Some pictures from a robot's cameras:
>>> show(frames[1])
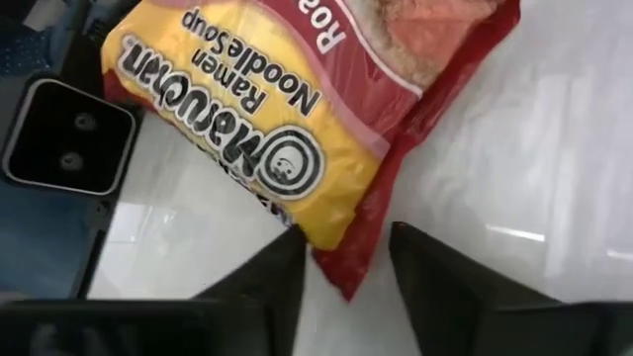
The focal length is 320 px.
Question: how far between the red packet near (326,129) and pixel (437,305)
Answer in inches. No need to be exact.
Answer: About 2 inches.

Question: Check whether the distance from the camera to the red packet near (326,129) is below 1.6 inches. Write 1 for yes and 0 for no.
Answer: 0

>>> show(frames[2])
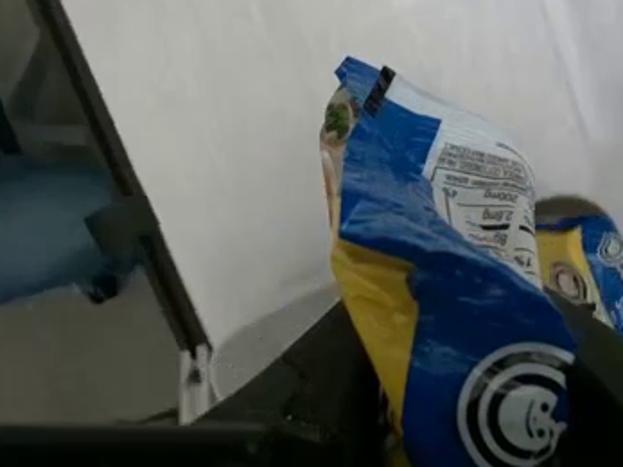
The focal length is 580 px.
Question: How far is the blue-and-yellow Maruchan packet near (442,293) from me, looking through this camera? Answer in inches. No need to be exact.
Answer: The blue-and-yellow Maruchan packet near (442,293) sits about 3 inches away.

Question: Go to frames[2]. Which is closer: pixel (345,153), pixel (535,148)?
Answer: Closer: pixel (345,153)

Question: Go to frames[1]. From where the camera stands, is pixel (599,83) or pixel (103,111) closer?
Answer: Looks like pixel (599,83).

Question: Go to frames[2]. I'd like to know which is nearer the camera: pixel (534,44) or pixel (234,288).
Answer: It looks like pixel (534,44) is nearer.

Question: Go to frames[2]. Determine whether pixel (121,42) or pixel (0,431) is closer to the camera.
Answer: The nearer one is pixel (0,431).

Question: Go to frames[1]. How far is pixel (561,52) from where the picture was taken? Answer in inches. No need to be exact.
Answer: It's 4 inches away.

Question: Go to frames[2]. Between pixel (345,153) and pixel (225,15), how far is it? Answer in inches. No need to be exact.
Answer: Somewhere around 10 inches.

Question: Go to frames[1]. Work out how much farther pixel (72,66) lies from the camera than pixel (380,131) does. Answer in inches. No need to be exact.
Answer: by 2 inches

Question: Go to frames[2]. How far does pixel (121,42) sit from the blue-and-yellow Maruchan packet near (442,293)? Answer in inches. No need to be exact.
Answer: Roughly 12 inches.

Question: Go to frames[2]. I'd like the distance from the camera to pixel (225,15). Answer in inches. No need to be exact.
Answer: 13 inches, roughly.

